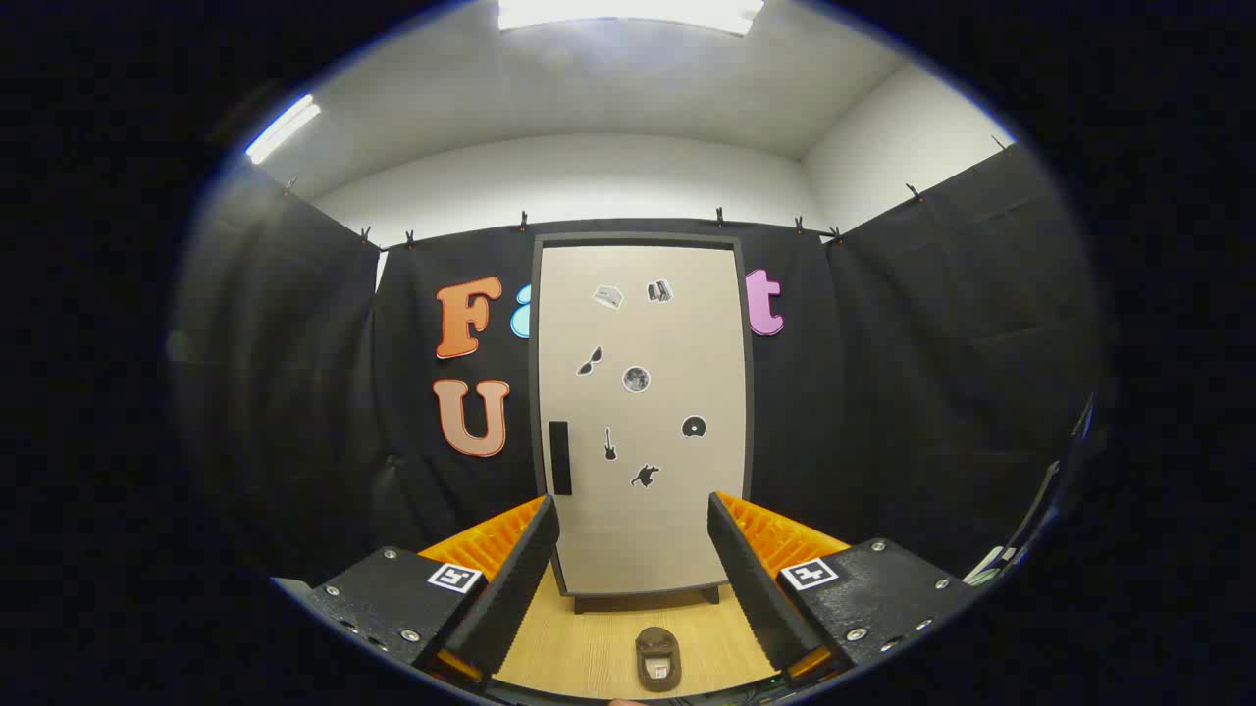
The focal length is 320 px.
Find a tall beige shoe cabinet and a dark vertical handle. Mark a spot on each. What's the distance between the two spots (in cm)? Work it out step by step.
Tall beige shoe cabinet: pixel (643, 413), depth ≈ 38.2 cm
Dark vertical handle: pixel (558, 457), depth ≈ 36.5 cm
Gap in the image plane ≈ 11.8 cm
Depth gap = 38.2 − 36.5 = 1.7 cm
Straight-line distance = √(gap in the image plane² + depth gap²) = √(11.8² + 1.7²) = 11.9 cm
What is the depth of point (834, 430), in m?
0.966
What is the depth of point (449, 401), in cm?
83.5
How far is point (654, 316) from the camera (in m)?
0.394
